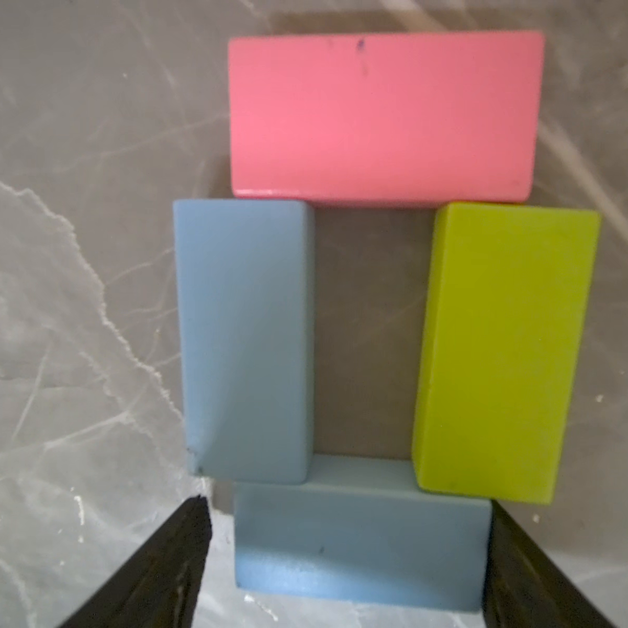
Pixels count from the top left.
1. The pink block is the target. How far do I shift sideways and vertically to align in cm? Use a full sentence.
The horizontal and vertical correction to target the pink block is 1.0 cm to the right and 8.9 cm up.
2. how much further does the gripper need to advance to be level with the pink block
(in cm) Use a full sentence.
The remaining forward travel before the fingers are even with the pink block is 1.5 cm.
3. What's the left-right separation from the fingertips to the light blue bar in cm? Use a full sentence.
Relative to the jaws, the side-to-side position of the light blue bar is 0.7 cm to the right.
